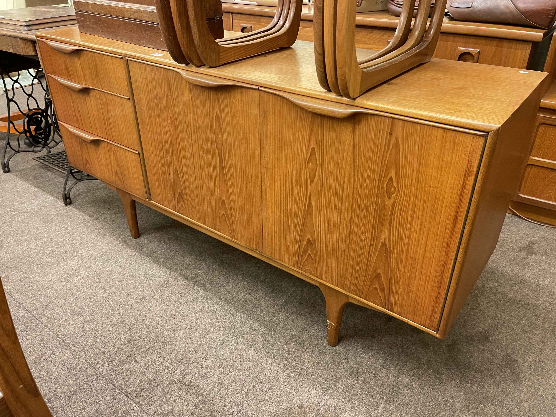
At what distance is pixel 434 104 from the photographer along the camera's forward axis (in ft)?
2.97

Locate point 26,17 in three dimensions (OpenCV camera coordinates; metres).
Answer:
(-1.18, -0.89, 1.98)

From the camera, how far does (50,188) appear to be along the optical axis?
235cm

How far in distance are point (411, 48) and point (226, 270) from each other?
105 cm

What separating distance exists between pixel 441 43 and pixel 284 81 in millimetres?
1046

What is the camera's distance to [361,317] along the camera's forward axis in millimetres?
1489

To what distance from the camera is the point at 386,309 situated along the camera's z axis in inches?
45.0

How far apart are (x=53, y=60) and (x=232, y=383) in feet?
4.79

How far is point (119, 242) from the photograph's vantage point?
1.90 metres

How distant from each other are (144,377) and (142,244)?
72 centimetres

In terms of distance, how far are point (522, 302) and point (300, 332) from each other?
2.72ft

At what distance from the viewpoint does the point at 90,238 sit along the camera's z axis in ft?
6.29

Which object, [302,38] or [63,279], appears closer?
[63,279]

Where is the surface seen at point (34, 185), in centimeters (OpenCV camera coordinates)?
(-137, -13, 238)

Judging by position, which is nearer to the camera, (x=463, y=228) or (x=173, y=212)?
(x=463, y=228)

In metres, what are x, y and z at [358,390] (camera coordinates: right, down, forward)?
(0.23, 0.53, 1.23)

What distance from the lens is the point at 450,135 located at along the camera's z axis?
847 mm

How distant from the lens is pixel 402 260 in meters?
1.04

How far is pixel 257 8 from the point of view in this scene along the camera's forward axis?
2275 millimetres

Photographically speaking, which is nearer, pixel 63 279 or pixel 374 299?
pixel 374 299

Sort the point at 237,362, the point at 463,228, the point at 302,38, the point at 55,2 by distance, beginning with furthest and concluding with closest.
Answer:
the point at 55,2
the point at 302,38
the point at 237,362
the point at 463,228

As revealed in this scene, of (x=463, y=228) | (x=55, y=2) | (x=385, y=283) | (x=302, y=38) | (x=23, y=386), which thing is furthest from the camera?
(x=55, y=2)

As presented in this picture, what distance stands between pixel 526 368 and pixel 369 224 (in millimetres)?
728
